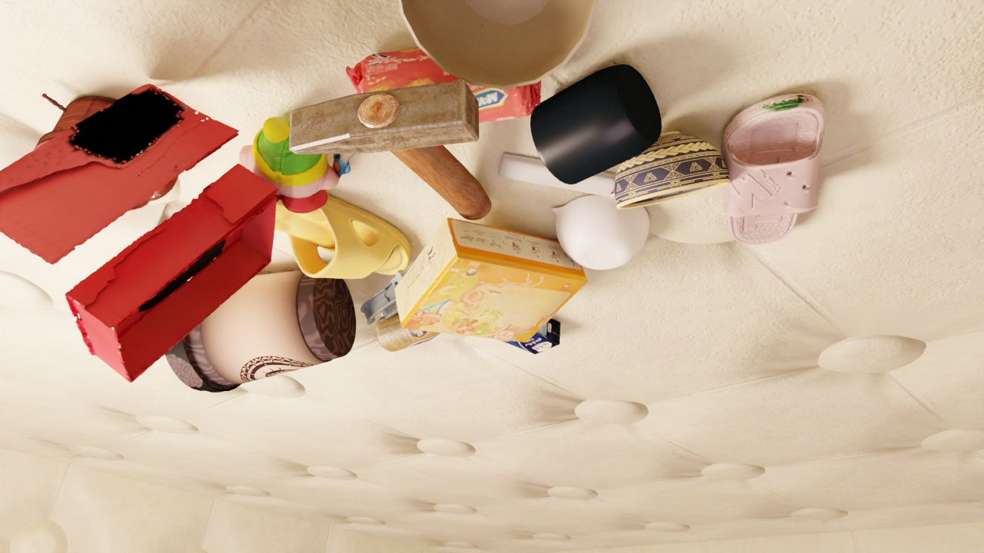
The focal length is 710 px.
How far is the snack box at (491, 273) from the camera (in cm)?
88.9
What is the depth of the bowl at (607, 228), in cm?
85.0
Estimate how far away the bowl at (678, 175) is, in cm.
70.9
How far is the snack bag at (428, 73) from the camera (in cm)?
63.9
